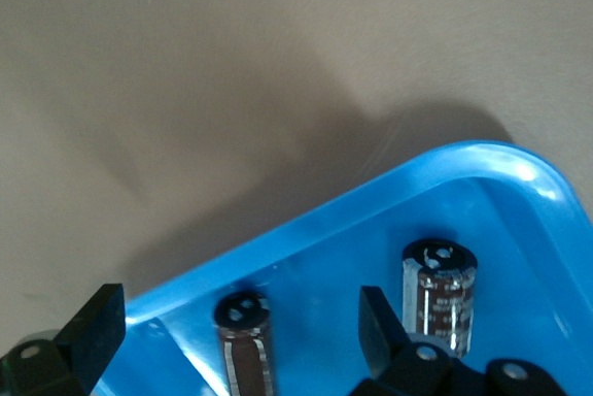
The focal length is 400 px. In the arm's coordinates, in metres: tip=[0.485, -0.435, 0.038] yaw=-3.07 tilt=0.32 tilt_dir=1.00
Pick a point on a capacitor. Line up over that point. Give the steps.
Capacitor: at (439, 267)
Where the gripper would land: (251, 281)
Gap right in the image ≈ 0.079 m
Gap up in the image ≈ 0.013 m
Image right, in the arm's axes = (cos(yaw), sin(yaw)) = (cos(-3.07), sin(-3.07)) = (-0.997, -0.072)
Image up, in the arm's axes = (-sin(yaw), cos(yaw)) = (0.072, -0.997)
Move = gap right × image right + gap up × image up = 0.079 × (-0.997, -0.072) + 0.013 × (0.072, -0.997) = (-0.078, -0.019) m
Target = tip + move = (0.485, -0.435) + (-0.078, -0.019) = (0.407, -0.454) m
Length of the move = √((-0.078)² + (-0.019)²) = 0.080 m
Lined up to begin with (within 0.02 m)? 0.080 ≥ 0.02, so no
